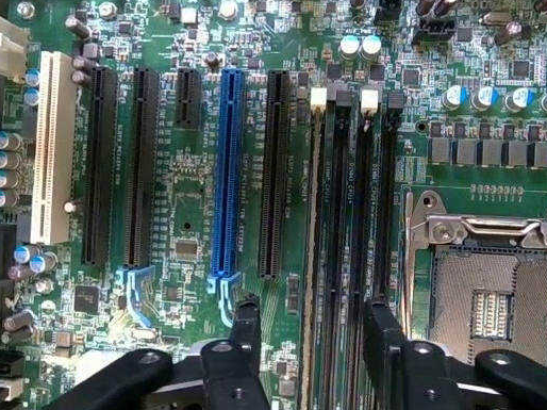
**Estimate, in the real 3D scene, the distance from the spot at pixel 418,67 to the spot at pixel 280,396. [metres] Format: JSON**
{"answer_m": 0.158}

**From this vantage point, how far off is the spot at pixel 131,199 (metres)? Format: JSON**
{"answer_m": 0.188}

**Depth estimate for the spot at pixel 471,61, please. [metres] Format: JSON**
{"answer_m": 0.178}

**Camera distance of the spot at pixel 418,67 (metres)? Format: JSON**
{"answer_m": 0.180}

**Kindly provide the distance between the spot at pixel 156,193 and the spot at pixel 471,61. [metres] Format: JSON**
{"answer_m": 0.152}

**is the spot at pixel 447,281 closer than 0.1 m to the camera
Format: JSON**
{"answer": false}

